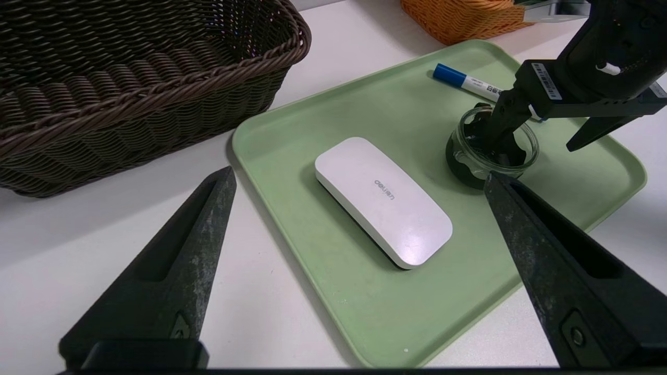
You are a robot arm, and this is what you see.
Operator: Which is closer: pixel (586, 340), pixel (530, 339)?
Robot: Should be pixel (586, 340).
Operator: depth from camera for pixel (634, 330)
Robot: Around 2.5 in.
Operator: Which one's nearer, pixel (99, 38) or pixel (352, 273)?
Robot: pixel (352, 273)
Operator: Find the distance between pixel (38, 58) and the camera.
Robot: It's roughly 12.7 in from the lens.
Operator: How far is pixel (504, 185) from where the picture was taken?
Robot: Roughly 4.4 in from the viewpoint.
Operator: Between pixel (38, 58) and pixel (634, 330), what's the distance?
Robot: It's about 18.0 in.
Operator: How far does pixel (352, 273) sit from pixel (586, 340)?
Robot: Approximately 8.3 in.
